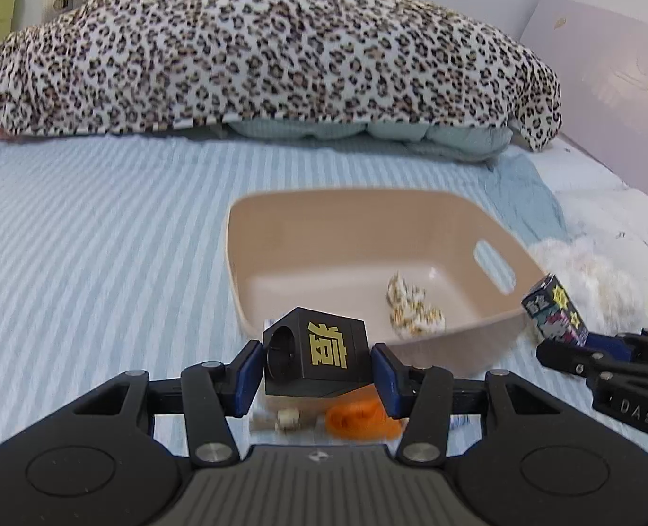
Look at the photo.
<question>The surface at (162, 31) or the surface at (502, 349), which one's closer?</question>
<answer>the surface at (502, 349)</answer>
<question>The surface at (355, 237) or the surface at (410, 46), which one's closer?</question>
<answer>the surface at (355, 237)</answer>
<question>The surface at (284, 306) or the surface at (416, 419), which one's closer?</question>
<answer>the surface at (416, 419)</answer>
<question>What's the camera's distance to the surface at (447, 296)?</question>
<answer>0.443 meters</answer>
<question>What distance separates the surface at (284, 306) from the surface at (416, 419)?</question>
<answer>0.325 meters</answer>
